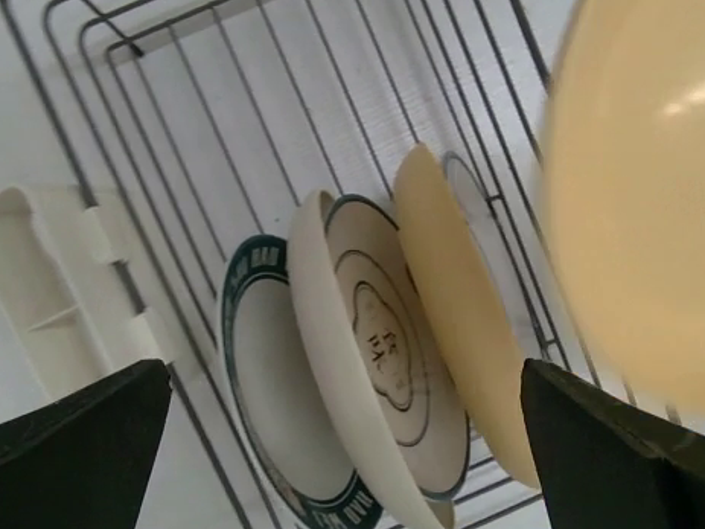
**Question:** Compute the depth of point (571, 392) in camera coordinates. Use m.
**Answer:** About 0.117 m.

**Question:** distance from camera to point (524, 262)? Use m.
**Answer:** Its depth is about 0.436 m.

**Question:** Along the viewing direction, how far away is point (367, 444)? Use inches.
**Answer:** I'd say 9.4 in.

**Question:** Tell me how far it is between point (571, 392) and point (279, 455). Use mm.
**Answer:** I'd say 217 mm.

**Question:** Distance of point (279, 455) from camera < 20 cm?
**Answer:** No

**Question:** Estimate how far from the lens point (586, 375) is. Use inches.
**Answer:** Maybe 17.3 in.

